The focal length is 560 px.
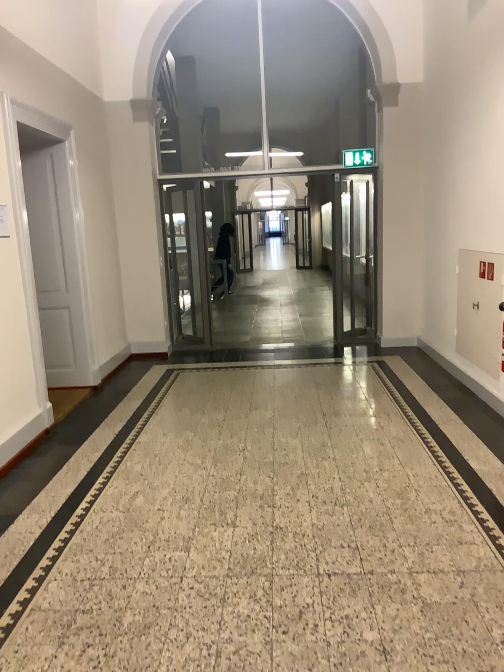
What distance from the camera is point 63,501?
127 inches

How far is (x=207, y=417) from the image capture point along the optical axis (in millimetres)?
4492

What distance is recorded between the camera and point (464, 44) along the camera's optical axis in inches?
190

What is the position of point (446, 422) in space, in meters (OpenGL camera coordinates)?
(1.45, -0.70, -4.16)

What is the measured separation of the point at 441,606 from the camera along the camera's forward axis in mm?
2209

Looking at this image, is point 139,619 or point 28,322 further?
point 28,322

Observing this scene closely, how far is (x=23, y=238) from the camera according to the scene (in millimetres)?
4121

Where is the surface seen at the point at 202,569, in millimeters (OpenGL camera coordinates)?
(-220, -1087, -2525)

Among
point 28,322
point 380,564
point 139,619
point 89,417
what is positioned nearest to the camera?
point 139,619

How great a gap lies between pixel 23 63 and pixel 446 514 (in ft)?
13.8

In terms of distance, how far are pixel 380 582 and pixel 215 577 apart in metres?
0.71

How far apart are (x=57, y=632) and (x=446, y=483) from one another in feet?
7.15

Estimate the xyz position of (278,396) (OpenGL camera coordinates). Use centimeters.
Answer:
(24, -60, -494)

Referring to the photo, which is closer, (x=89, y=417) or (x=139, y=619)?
(x=139, y=619)

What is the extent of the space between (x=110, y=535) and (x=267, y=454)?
1244 mm

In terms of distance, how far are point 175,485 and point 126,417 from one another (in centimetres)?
136

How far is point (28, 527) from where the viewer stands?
9.72 feet

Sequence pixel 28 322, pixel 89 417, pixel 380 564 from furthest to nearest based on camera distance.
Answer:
pixel 89 417 > pixel 28 322 > pixel 380 564

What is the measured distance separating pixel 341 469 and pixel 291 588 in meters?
1.19

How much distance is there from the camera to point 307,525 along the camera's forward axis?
285 centimetres

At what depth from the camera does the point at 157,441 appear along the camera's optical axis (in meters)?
4.07

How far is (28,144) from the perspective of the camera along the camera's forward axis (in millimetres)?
4816

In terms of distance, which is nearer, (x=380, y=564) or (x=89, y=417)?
(x=380, y=564)
